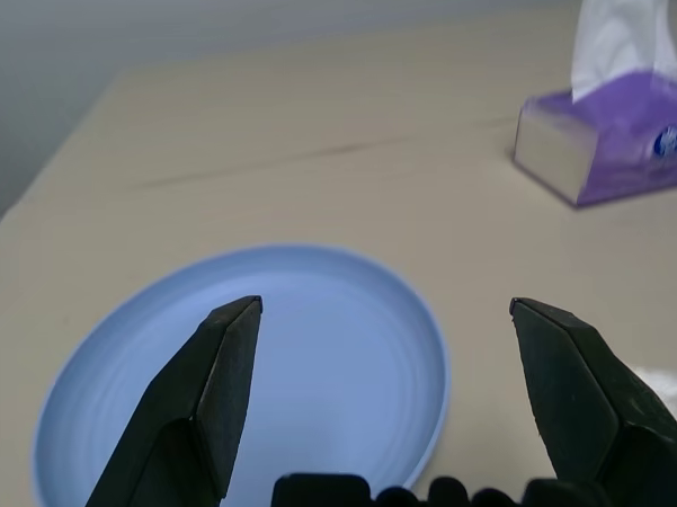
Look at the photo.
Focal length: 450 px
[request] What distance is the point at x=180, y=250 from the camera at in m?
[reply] 0.348 m
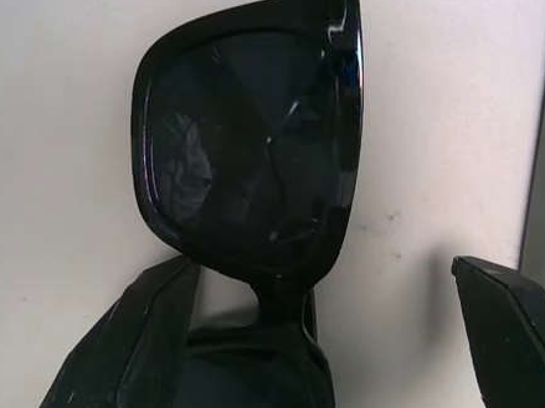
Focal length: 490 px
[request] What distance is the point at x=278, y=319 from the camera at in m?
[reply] 0.123 m
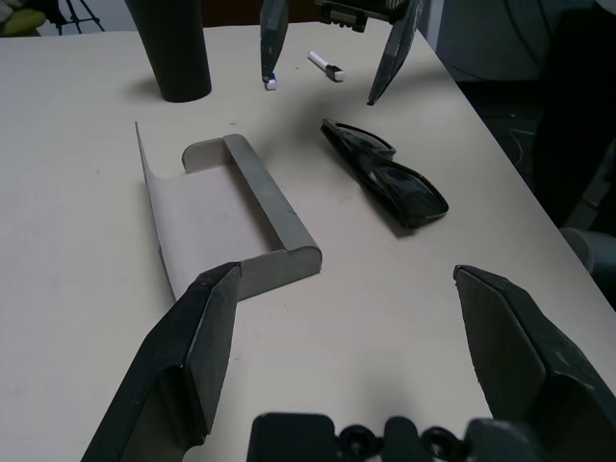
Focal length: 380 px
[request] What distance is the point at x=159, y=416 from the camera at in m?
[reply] 0.072 m
